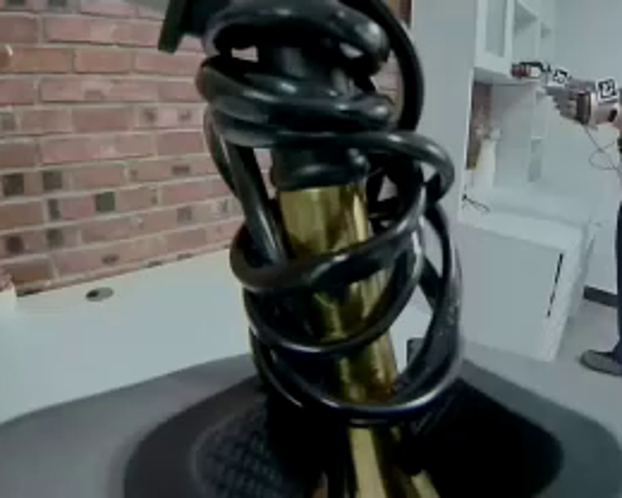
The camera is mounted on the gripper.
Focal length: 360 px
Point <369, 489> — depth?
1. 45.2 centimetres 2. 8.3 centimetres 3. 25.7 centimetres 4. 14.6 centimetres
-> 2
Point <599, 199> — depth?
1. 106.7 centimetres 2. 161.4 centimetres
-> 2
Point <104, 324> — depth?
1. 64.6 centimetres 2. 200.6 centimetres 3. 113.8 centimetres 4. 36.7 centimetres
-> 1
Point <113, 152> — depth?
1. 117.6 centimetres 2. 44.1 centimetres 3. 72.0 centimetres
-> 3
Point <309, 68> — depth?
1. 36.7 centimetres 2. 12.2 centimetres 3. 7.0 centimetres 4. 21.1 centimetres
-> 3
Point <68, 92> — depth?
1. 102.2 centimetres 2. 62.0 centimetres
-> 2
